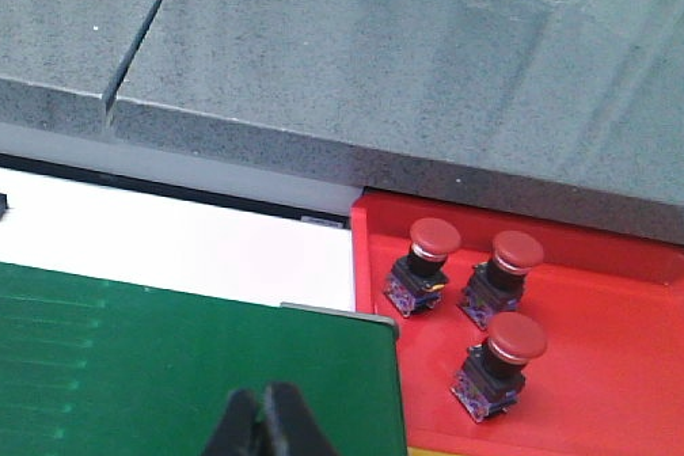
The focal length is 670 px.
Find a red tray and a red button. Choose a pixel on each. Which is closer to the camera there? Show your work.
Red tray: at (605, 409), depth ≈ 49.5 cm
Red button: at (519, 339), depth ≈ 42.7 cm
Comparison: 42.7 < 49.5
Closer to the camera: red button
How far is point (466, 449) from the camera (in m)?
0.417
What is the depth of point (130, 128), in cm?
54.2
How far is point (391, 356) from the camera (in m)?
0.414
